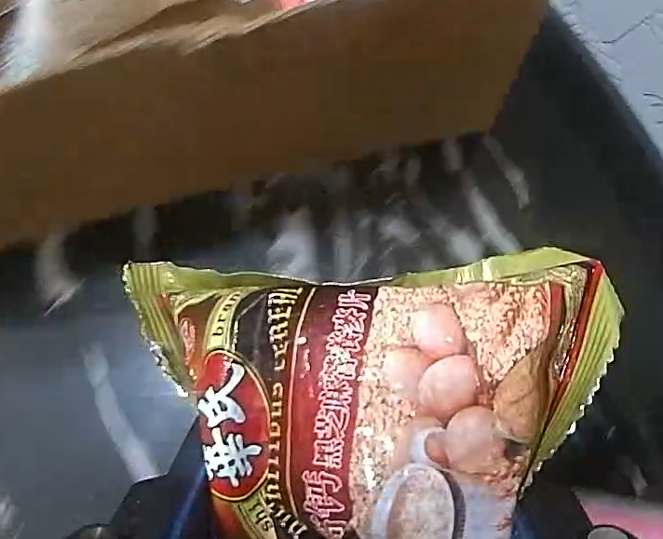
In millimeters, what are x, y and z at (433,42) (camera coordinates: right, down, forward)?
(24, -54, 128)

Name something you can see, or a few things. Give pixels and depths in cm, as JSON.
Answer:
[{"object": "open cardboard box", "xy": [162, 137], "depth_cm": 13.5}]

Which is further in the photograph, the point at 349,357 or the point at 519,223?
the point at 519,223

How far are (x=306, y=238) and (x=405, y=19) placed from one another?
8.0 cm

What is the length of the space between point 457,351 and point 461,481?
0.021 meters

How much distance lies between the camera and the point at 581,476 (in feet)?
0.519

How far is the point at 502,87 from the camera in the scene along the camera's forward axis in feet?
0.537

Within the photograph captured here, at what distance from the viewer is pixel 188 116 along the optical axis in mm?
129

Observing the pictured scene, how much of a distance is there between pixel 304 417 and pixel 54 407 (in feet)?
0.361

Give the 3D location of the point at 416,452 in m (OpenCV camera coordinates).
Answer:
(0.013, 0.028, 0.085)

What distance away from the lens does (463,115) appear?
174mm

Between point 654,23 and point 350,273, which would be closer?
point 350,273

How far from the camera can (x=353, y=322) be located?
0.093m

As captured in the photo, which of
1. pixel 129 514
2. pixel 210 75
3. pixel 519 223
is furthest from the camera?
pixel 519 223

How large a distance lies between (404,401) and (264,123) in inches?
3.39

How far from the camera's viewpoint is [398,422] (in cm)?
8.6

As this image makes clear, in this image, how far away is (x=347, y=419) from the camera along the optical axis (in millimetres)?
89

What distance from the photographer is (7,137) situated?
0.365ft
